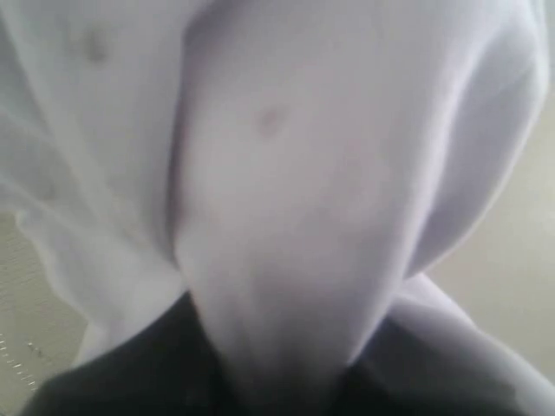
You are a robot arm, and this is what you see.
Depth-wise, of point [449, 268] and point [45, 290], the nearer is point [45, 290].
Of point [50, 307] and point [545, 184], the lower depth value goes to point [50, 307].
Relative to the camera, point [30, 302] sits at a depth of 16 in.
